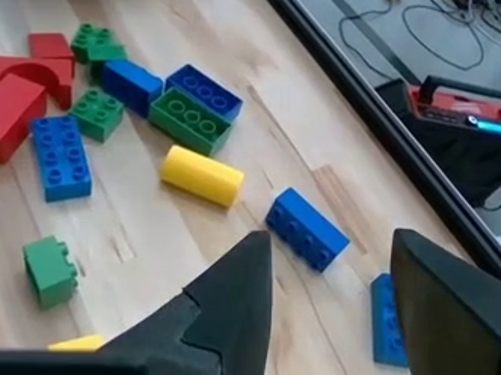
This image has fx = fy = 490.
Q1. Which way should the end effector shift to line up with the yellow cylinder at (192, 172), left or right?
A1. Left.

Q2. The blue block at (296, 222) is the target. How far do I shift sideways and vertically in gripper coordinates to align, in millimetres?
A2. 1 mm right, 115 mm down.

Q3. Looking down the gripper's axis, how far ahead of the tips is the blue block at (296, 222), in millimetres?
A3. 243 mm.

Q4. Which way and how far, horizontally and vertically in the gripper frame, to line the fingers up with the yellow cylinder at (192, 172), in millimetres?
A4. 80 mm left, 80 mm down.

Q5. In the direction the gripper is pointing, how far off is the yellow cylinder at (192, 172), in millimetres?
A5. 259 mm.

